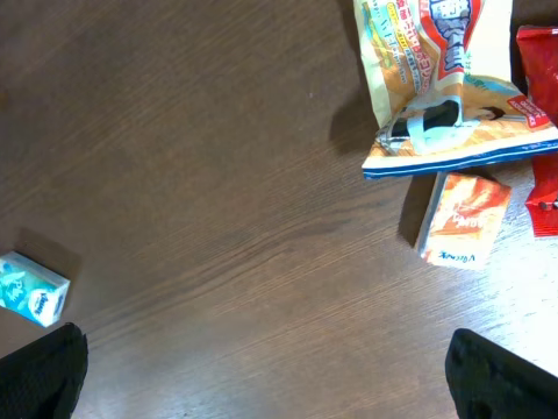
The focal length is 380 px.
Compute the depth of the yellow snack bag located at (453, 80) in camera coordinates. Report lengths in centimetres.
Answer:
About 26.1 centimetres.
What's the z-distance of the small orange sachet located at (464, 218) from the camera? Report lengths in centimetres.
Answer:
30.9 centimetres.
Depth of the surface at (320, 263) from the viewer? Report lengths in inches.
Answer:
About 14.2 inches from the camera.
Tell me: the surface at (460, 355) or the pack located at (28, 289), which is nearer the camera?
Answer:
The surface at (460, 355) is nearer the lens.
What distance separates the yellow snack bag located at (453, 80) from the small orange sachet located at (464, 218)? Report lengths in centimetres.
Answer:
Around 11.1 centimetres.
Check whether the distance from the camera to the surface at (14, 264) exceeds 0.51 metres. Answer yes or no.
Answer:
no
